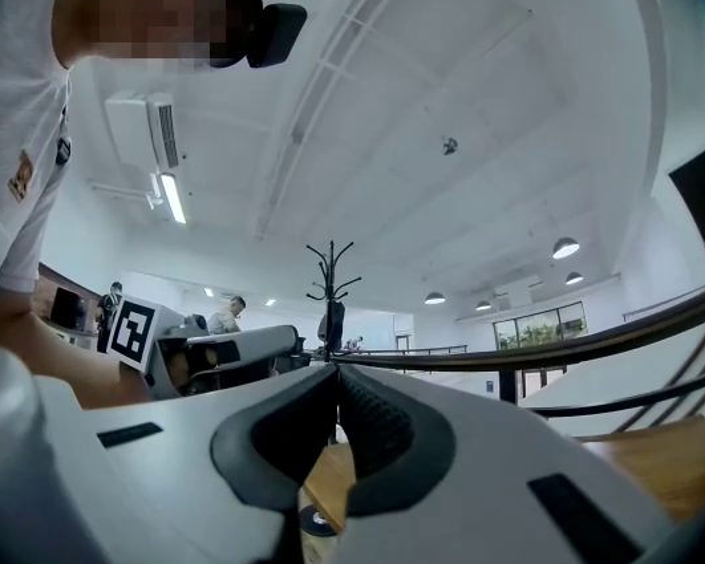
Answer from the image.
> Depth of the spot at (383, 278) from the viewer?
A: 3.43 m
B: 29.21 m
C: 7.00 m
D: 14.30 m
C
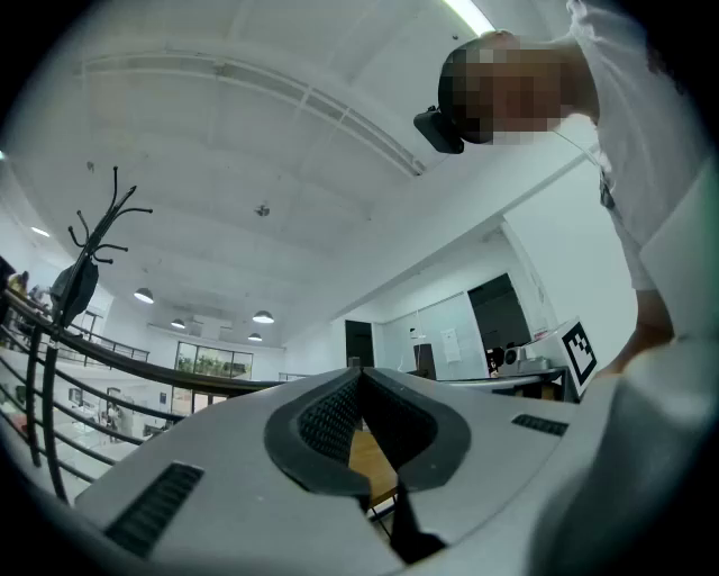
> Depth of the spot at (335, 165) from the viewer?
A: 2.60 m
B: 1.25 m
A
